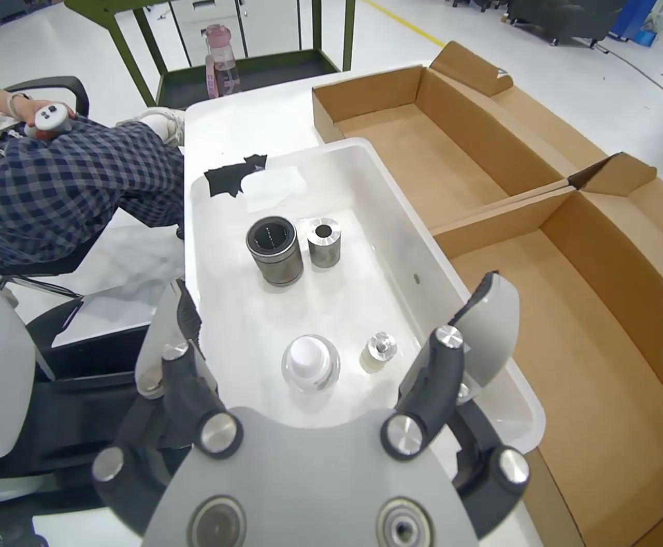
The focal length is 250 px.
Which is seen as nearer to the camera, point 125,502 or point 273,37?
point 125,502

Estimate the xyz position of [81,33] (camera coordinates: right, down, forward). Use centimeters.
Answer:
(-307.1, -305.8, 280.9)

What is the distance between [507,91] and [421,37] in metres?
2.687

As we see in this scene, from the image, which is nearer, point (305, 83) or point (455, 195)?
point (455, 195)

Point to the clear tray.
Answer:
(406, 209)

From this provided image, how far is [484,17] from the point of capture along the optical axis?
275.1 centimetres

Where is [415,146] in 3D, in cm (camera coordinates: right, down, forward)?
(16.1, -20.2, 40.2)

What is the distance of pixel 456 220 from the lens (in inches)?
9.67

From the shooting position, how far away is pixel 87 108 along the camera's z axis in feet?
2.129

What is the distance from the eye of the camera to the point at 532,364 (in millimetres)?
236

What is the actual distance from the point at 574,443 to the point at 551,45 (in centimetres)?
405.7

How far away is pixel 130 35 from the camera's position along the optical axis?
2.429m

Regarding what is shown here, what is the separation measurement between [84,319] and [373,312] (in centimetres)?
65.2

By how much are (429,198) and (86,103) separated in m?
0.929

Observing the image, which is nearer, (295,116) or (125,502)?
(125,502)

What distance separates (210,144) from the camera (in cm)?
44.7

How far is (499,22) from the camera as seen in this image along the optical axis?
265.5 cm

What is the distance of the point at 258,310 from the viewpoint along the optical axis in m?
0.286
